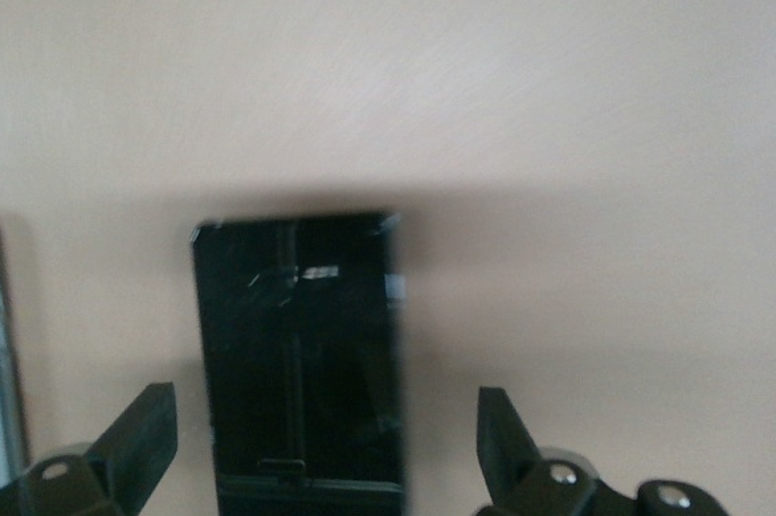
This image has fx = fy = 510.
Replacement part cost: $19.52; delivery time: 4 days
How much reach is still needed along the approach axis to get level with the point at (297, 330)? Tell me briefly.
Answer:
Roughly 0.019 m.
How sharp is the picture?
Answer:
Rather blurry and grainy.
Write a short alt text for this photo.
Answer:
A glossy dark rectangular object sits against a plain pale surface, with black gripper jaws in the lower part of the view.
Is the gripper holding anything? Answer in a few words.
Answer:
Nothing that can be seen.
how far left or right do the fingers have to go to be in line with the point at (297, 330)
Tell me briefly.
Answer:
Approximately 0.013 m to the left.
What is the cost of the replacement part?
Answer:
The replacement part costs $19.52.
